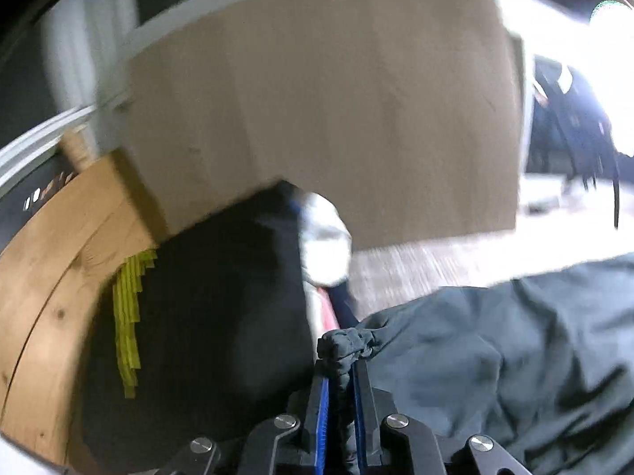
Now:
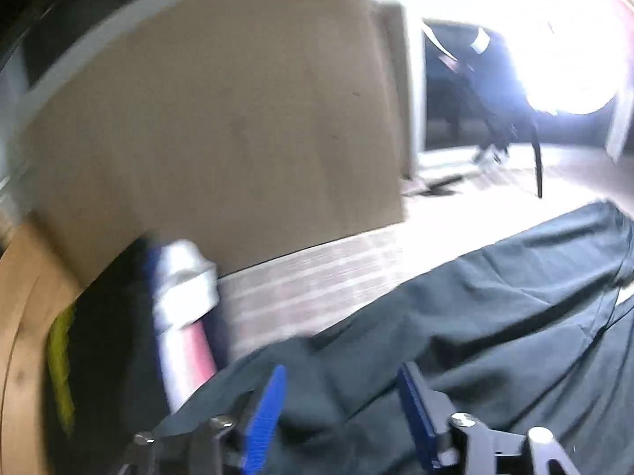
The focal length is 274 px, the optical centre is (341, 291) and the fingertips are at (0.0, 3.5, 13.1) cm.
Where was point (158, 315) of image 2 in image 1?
[304, 260]
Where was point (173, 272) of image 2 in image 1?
[316, 224]
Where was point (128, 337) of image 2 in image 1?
[265, 272]
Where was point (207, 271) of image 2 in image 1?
[344, 236]
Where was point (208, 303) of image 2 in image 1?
[344, 269]
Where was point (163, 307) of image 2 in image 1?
[306, 254]
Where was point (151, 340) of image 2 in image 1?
[295, 282]
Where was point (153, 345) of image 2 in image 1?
[299, 287]
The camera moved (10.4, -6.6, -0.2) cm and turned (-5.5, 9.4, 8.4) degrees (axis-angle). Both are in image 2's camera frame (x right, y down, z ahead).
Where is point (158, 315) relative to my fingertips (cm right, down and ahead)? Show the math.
In image 1: (304, 260)
Lens distortion: too large to triangulate
Estimated depth ≈ 22.6 cm
Right of the camera ≈ -18.0 cm
Down from the camera ≈ 2.3 cm
From the fingertips = (right, down, depth) − fingertips = (-18.0, 2.3, 22.6) − (0.0, 3.5, 13.1) = (-18.0, -1.2, 9.5) cm
Between the fingers? no
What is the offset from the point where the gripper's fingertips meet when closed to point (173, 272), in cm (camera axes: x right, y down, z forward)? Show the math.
In image 1: (316, 224)
Lens distortion: too large to triangulate
Estimated depth ≈ 25.5 cm
Right of the camera ≈ -18.1 cm
Down from the camera ≈ -2.1 cm
From the fingertips = (right, down, depth) − fingertips = (-18.1, -2.1, 25.5) − (0.0, 3.5, 13.1) = (-18.1, -5.6, 12.4) cm
Between the fingers? no
